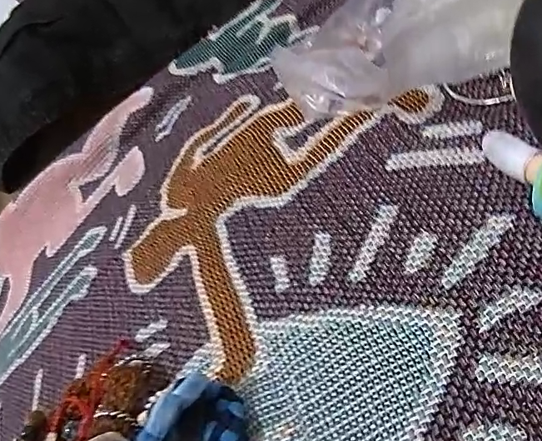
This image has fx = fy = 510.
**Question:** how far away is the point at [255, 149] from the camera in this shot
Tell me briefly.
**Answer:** Approximately 10.4 inches.

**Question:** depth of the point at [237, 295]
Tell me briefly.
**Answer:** Looks like 8.0 inches.

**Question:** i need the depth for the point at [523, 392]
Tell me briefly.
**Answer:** Estimated at 4.4 inches.

